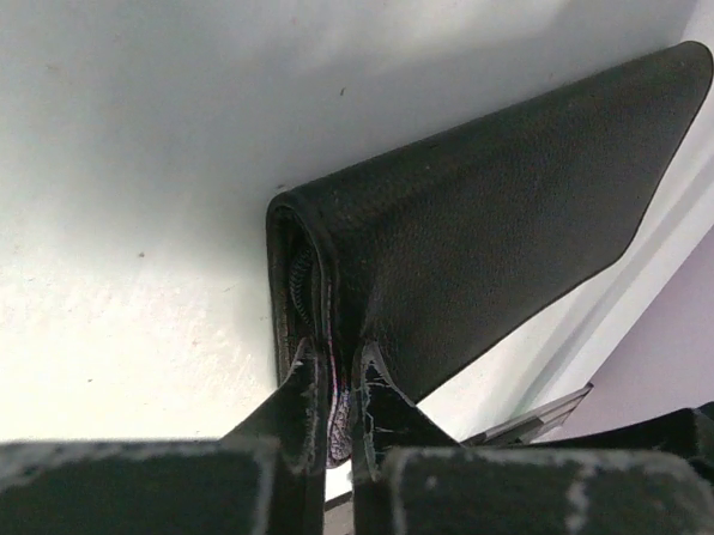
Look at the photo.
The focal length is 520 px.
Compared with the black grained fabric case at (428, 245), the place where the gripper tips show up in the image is lower.
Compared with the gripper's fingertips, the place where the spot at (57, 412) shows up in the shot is lower.
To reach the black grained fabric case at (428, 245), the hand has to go right.
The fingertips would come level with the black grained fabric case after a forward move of 29 mm.
